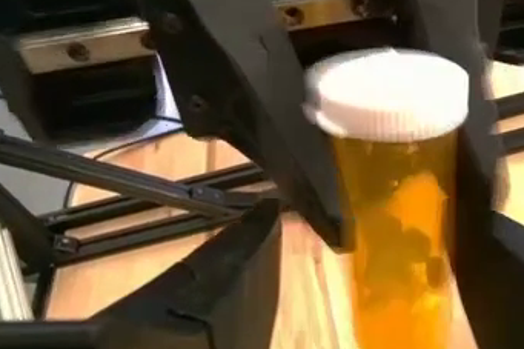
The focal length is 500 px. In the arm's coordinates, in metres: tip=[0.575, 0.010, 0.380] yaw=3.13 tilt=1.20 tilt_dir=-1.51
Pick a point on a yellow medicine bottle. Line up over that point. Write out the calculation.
Yellow medicine bottle: pixel (388, 94)
Going straight down, the gripper lands at: (372, 215)
Offset right in the picture ≈ 0.007 m
Offset up in the picture ≈ 0.002 m
Picture right, in the arm's axes = (cos(yaw), sin(yaw)) = (cos(3.13), sin(3.13)) = (-1.000, 0.012)
Picture up, in the arm's axes = (-sin(yaw), cos(yaw)) = (-0.012, -1.000)
Move = offset right × picture right + offset up × picture up = 0.007 × (-1.000, 0.012) + 0.002 × (-0.012, -1.000) = (-0.007, -0.002) m
Goal = tip + move = (0.575, 0.010) + (-0.007, -0.002) = (0.568, 0.008) m
Length of the move = √((-0.007)² + (-0.002)²) = 0.007 m
Already lined up (within 0.02 m)? 0.007 < 0.02, so yes
